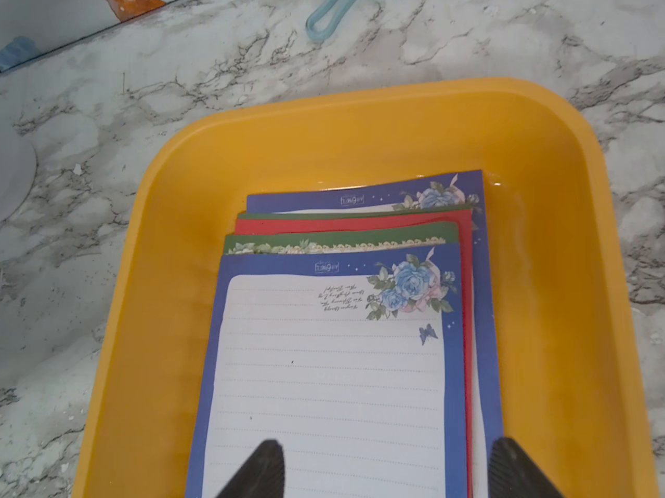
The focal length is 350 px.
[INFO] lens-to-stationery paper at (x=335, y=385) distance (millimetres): 210
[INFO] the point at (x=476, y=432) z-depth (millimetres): 176
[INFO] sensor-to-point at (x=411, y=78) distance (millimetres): 267
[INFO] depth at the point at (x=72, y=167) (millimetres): 356
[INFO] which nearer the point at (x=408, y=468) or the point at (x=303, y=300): point at (x=408, y=468)
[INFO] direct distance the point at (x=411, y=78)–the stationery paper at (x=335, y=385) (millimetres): 215
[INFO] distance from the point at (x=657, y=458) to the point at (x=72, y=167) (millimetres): 479
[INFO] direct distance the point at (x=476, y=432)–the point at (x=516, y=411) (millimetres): 25
